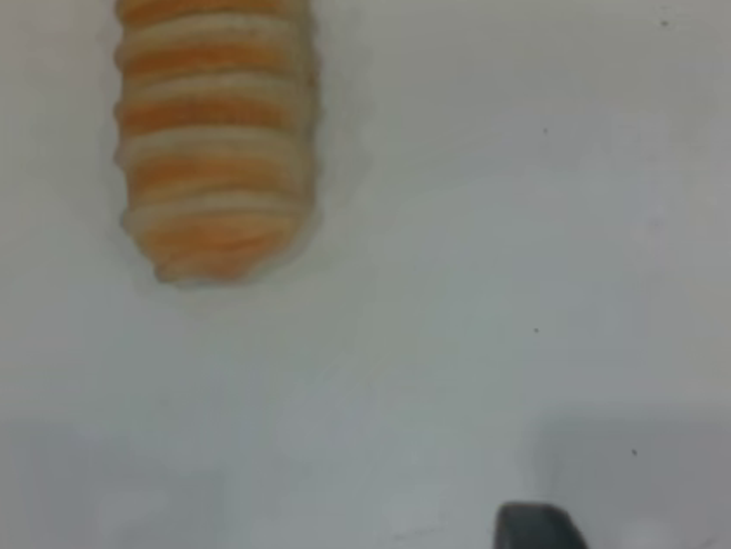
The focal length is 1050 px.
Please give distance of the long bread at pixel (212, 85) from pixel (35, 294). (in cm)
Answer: roughly 9.8 cm
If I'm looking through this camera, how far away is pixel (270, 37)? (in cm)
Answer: roughly 32.7 cm
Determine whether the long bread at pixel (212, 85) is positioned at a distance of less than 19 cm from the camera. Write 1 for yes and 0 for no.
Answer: 0
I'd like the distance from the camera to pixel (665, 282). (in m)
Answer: roughly 0.337 m
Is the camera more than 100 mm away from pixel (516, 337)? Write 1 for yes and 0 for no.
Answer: 1
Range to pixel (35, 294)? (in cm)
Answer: roughly 35.4 cm
